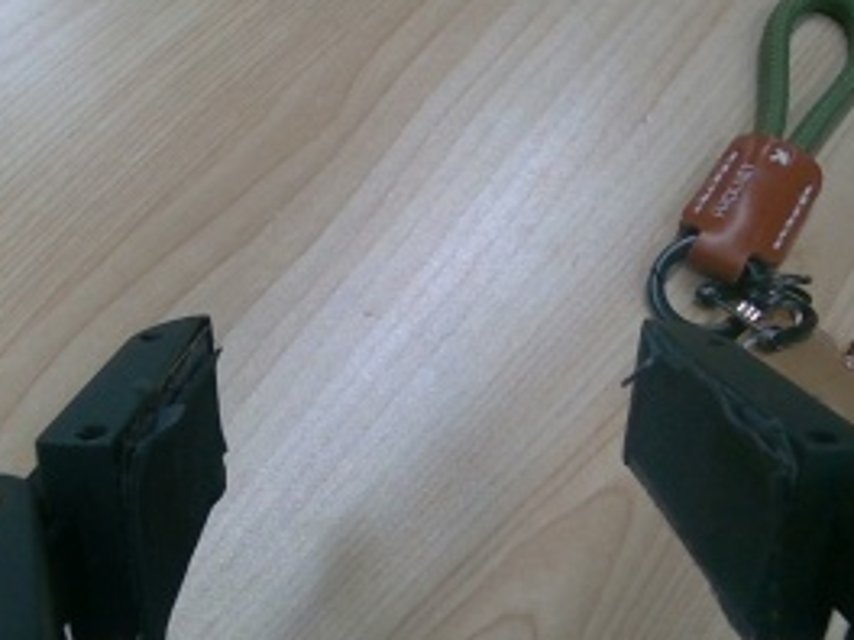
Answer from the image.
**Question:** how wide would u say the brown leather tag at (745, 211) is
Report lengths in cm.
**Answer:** about 2.5 cm

